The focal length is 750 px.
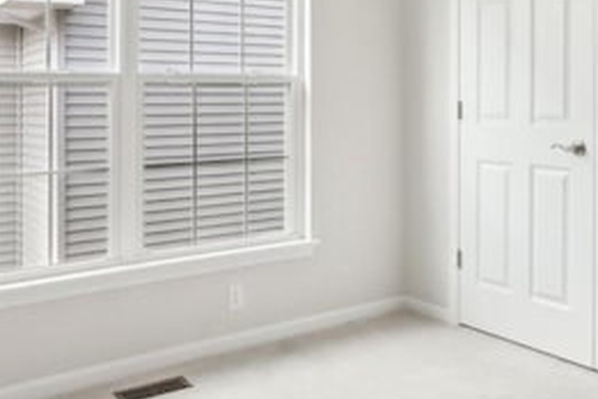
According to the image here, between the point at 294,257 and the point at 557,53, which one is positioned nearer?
the point at 557,53

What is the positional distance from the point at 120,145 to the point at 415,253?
5.81ft

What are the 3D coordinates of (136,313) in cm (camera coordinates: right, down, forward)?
(-71, 48, 346)

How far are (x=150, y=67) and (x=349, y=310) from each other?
1675 millimetres

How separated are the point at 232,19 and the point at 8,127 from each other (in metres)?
1.14

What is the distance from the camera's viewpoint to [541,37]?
331 cm

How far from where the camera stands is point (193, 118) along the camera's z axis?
3560 mm

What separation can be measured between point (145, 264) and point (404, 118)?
165cm

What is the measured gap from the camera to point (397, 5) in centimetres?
408

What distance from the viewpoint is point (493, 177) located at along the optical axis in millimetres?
3687

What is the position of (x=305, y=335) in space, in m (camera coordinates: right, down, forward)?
(0.04, 0.67, 3.92)

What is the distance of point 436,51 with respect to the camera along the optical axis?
393cm

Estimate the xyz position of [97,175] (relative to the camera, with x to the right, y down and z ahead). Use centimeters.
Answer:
(-87, -12, 334)

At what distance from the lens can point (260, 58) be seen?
3724mm

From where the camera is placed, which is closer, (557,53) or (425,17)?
(557,53)

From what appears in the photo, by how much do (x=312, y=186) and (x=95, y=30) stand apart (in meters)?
1.34

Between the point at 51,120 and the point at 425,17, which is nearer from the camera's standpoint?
the point at 51,120

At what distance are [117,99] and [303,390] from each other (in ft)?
4.80

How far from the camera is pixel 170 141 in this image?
3.51 metres

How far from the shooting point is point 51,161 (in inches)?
127

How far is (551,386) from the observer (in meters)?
3.16
